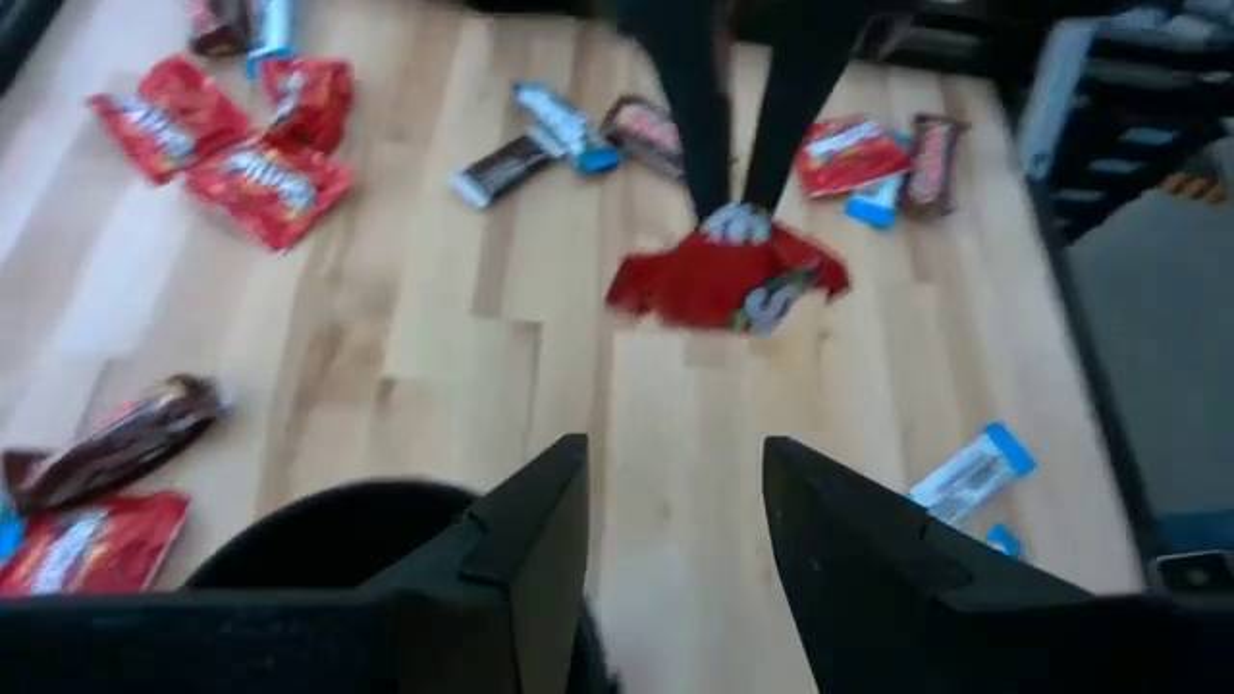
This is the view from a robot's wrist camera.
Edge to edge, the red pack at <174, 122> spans 2.7 inches.
